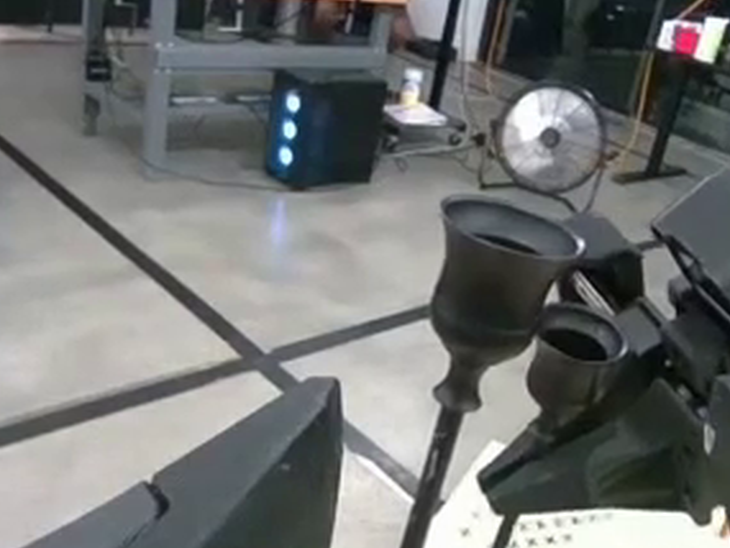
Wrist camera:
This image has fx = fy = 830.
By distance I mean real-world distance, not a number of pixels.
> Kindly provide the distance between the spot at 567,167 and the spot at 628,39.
1.74 m.
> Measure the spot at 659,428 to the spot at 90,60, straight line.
3.95 m.
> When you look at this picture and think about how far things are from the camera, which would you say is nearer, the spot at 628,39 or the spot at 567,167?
The spot at 567,167.
